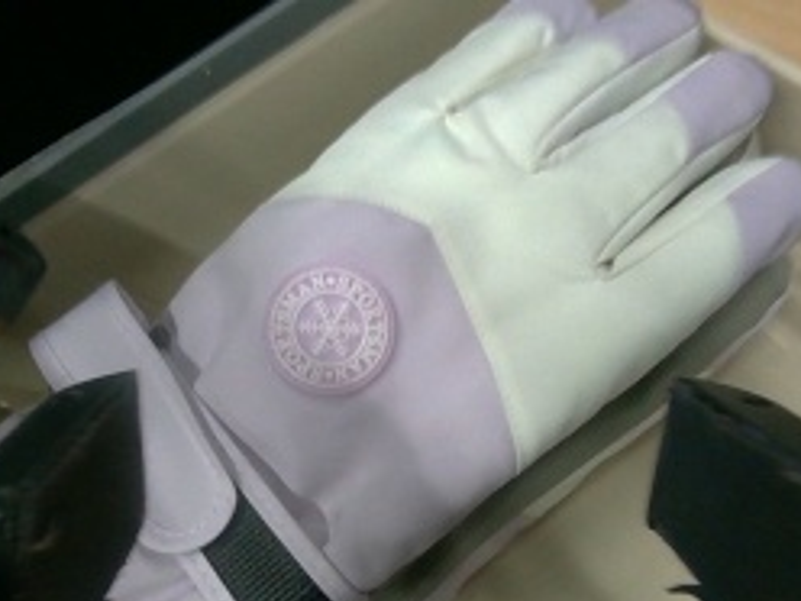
To widen the gap between the glove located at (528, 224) and the round badge by nudging only the round badge, which side of the round badge do you touch, right or left, in the camera's view?
Answer: right
Of the round badge or the glove, which would a left-moving sweep hit last?
Answer: the round badge
Going from the top of the image toward the bottom, which do you get to later: the round badge or the glove?
Answer: the round badge
